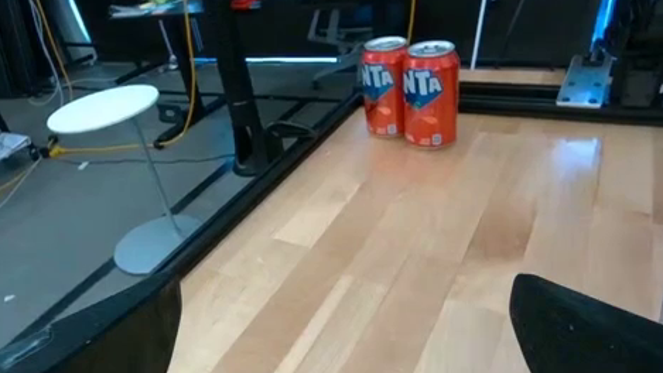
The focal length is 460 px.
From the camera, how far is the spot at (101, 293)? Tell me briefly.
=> The depth of the spot at (101, 293) is 185.3 centimetres.
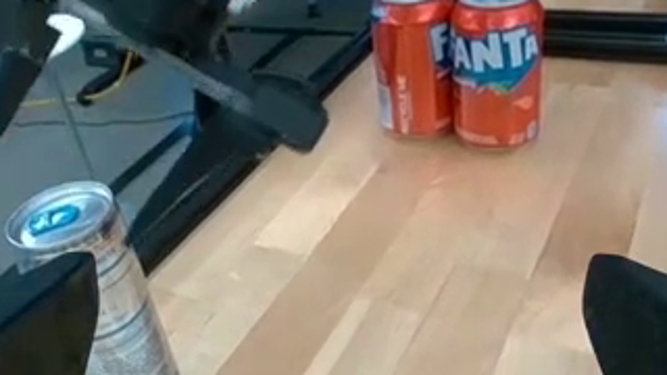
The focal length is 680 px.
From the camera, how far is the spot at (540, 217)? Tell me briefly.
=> The depth of the spot at (540, 217) is 48.0 centimetres.
